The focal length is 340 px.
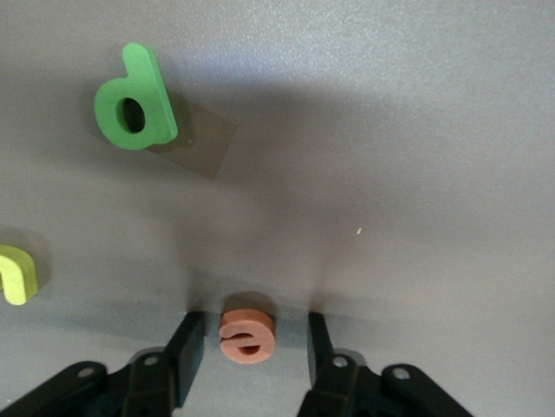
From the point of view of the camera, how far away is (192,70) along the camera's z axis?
0.115 meters

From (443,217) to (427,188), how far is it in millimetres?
15

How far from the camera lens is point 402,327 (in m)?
0.155

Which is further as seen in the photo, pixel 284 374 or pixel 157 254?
pixel 284 374

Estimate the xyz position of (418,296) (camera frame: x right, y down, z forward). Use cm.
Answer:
(6.2, 3.9, 14.9)

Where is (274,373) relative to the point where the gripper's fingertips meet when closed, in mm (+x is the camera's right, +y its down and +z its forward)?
(8, 21, 1)

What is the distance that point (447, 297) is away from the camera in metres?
0.149

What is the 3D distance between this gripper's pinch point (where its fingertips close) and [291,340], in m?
0.018

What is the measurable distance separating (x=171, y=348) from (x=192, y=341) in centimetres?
1.6

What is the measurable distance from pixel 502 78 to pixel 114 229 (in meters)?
0.157

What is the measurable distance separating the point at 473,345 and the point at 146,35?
0.625ft

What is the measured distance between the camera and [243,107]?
0.120m

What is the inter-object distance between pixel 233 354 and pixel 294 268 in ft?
0.159

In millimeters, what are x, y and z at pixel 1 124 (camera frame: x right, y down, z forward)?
(-102, -31, 121)

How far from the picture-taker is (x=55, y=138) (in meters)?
0.123

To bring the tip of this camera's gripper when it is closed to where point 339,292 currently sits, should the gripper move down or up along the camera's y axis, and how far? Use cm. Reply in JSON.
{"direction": "up", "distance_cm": 2.3}

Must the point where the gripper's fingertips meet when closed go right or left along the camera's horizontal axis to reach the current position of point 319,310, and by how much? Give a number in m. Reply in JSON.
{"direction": "right", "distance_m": 0.029}

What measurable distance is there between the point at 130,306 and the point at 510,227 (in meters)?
0.167

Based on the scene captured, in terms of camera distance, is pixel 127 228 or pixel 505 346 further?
pixel 505 346

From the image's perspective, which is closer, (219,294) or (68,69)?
(68,69)

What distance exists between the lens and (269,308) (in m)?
0.151

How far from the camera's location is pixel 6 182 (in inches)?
5.09

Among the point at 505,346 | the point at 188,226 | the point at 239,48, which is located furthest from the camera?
the point at 505,346

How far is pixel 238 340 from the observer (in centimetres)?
14.8

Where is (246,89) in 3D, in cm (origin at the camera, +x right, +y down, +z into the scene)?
(-1.2, -4.2, 11.7)

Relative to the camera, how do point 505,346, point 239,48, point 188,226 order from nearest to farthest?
1. point 239,48
2. point 188,226
3. point 505,346

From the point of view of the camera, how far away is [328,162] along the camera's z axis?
12.7cm
